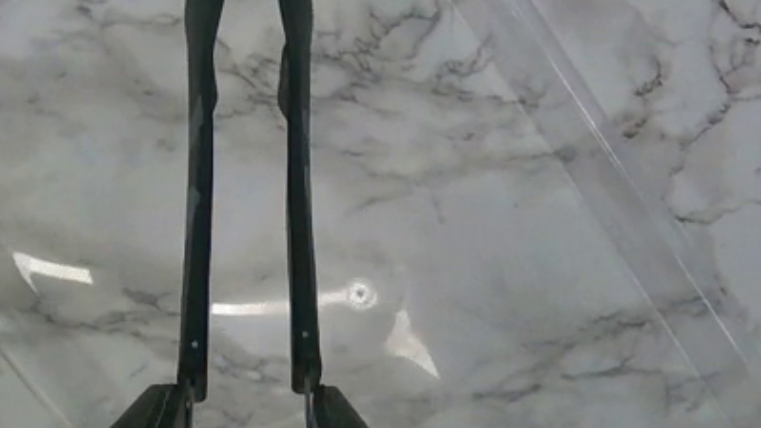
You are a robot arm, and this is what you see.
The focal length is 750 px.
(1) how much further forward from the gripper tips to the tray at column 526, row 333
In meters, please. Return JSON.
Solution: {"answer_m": 0.115}
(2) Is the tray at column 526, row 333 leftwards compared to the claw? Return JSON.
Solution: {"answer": false}
